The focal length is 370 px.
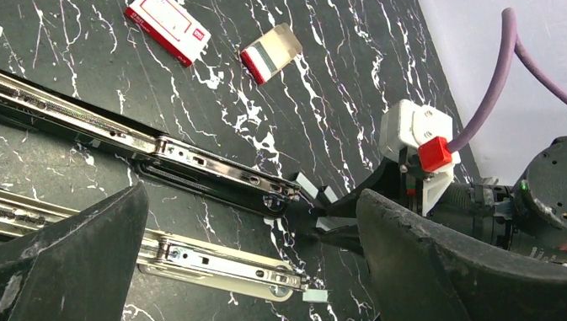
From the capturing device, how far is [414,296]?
0.10 meters

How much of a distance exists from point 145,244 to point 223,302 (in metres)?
0.10

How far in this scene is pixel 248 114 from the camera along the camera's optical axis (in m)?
0.36

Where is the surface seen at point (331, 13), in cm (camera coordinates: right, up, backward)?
(6.4, 19.9, -49.1)

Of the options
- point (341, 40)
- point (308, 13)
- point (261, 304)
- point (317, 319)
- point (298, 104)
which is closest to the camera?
point (261, 304)

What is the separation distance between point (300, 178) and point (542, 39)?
0.55m

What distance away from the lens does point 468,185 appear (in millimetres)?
310

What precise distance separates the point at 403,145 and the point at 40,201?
0.24m

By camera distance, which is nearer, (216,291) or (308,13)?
(216,291)

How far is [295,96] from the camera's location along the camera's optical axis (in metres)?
0.41

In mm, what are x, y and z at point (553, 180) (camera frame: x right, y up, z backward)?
(161, -12, -230)

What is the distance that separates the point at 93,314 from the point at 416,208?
24.9 cm

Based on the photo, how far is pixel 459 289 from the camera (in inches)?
3.06

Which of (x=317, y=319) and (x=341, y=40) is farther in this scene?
(x=341, y=40)

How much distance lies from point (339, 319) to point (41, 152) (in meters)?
0.33

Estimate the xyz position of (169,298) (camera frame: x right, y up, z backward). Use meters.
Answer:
(-0.087, -0.106, -0.275)

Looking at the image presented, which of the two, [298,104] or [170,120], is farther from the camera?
[298,104]

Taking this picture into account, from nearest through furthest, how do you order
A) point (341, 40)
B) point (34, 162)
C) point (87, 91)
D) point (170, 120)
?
point (34, 162)
point (87, 91)
point (170, 120)
point (341, 40)

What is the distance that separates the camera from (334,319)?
1.286ft

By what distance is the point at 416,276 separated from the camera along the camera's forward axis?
9.7 cm

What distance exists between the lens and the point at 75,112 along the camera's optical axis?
0.23 metres

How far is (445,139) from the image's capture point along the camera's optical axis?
0.802 feet

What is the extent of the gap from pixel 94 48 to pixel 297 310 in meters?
0.30
